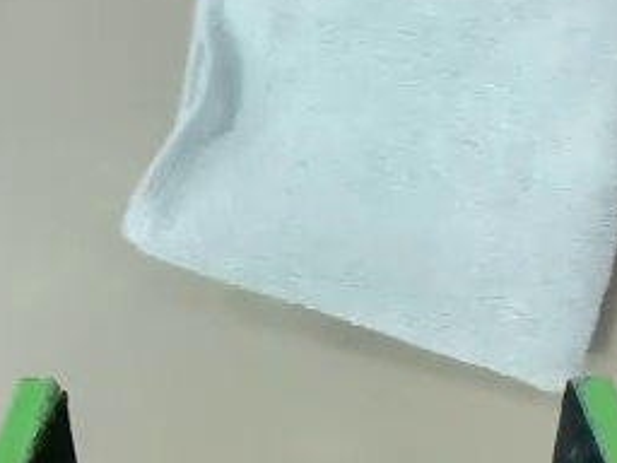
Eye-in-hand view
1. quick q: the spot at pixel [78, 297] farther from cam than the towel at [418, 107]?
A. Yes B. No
A. Yes
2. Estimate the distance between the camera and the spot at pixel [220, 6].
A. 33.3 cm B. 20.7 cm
A. 33.3 cm
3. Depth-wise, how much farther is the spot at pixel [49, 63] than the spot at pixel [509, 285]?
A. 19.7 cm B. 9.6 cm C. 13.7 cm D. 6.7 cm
C. 13.7 cm
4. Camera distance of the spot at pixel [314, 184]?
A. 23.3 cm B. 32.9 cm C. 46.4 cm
B. 32.9 cm
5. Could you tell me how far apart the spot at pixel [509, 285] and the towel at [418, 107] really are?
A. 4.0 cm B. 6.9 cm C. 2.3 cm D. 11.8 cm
B. 6.9 cm
